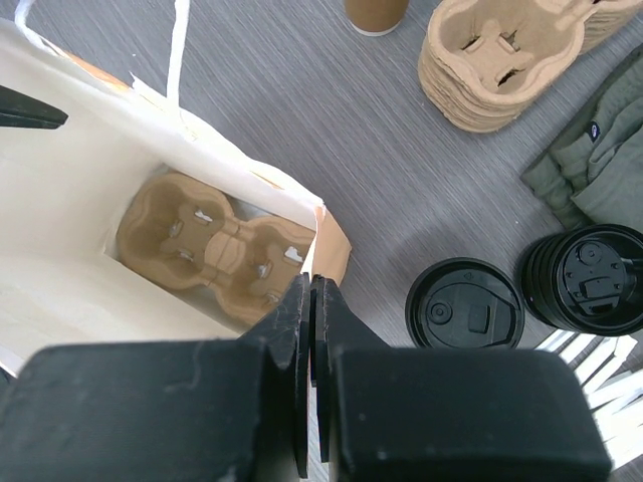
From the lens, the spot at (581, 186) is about 13.7 inches away.
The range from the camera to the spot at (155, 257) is 15.0 inches.
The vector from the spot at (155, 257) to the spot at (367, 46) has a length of 12.3 inches.
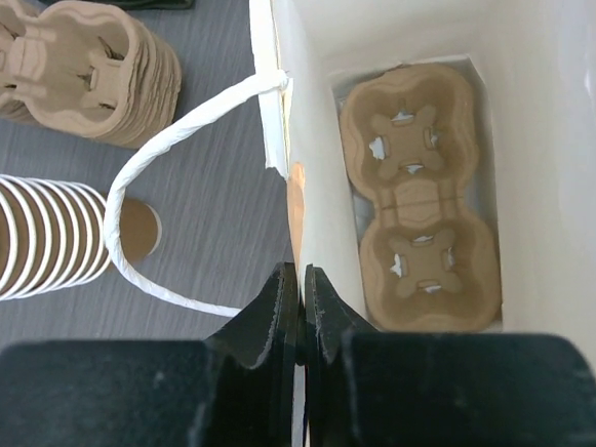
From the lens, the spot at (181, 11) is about 16.4 inches away.
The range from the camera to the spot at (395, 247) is 12.7 inches.
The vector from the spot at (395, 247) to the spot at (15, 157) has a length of 17.5 inches.
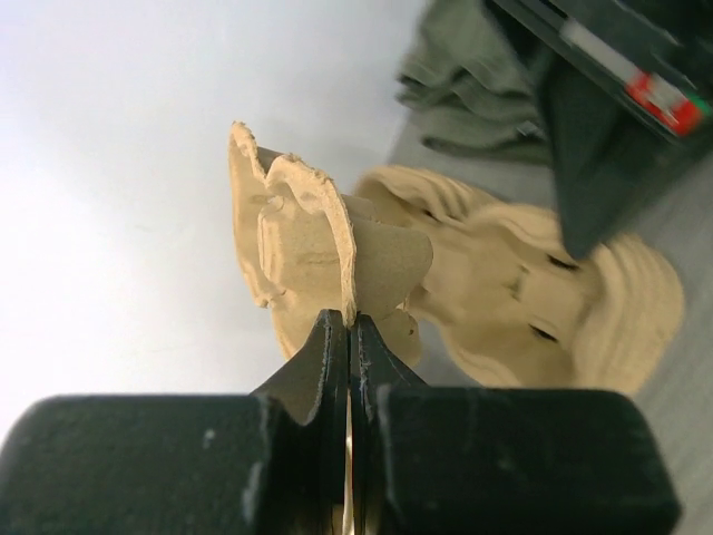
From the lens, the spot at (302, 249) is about 7.2 inches away.
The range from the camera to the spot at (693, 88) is 4.6 inches.
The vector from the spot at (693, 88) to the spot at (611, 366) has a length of 5.9 inches.
